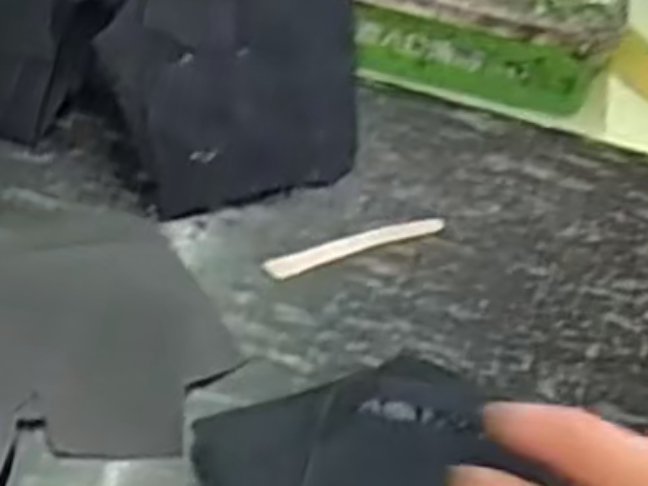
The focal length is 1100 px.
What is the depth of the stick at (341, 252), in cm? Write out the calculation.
Edge pixels: (266, 272), (443, 219)
Physical size ≈ 6.4 cm
Size in the image = √((443 − 266)² + (272 − 219)²) = 185 px
Depth = focal length × physical size ÷ size in the image = 1100 × 6.4 ÷ 185 = 38.1 cm
